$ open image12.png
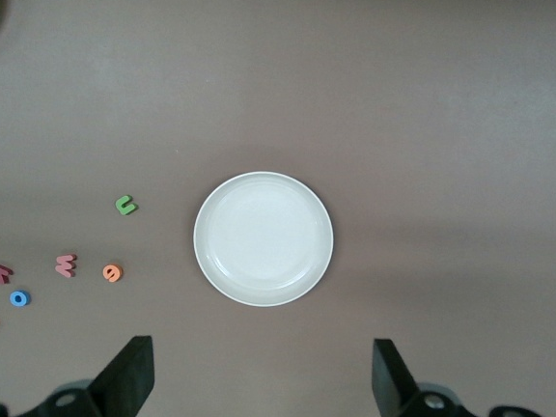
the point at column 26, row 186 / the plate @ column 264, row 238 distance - 35.7 centimetres.
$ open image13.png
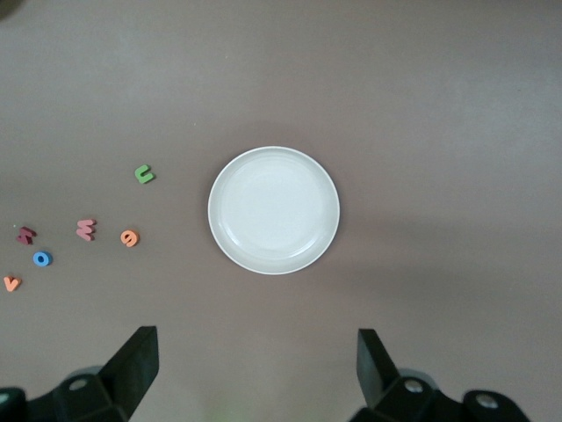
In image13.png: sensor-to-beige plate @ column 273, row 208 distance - 53.1 centimetres.
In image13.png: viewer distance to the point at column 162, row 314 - 58.0 centimetres.
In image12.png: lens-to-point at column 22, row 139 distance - 54.4 centimetres.
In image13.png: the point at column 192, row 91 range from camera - 49.8 centimetres.
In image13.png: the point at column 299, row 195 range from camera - 52.5 centimetres.
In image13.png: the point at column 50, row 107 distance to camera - 50.6 centimetres.
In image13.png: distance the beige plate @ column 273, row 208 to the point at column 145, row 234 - 21.3 centimetres.
